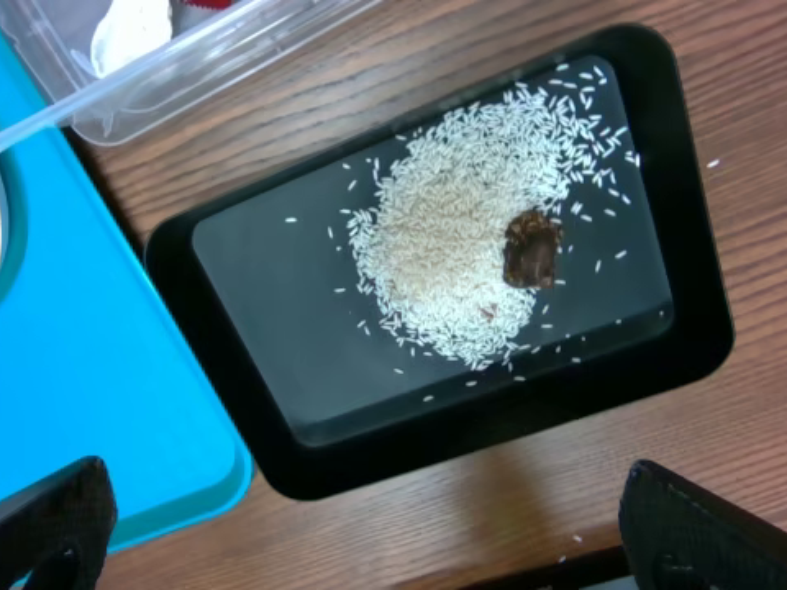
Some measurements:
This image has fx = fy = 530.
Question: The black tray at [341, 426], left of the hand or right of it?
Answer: left

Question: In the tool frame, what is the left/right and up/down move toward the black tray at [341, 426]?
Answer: left by 0.016 meters, down by 0.155 meters

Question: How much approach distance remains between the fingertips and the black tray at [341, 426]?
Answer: 0.211 meters

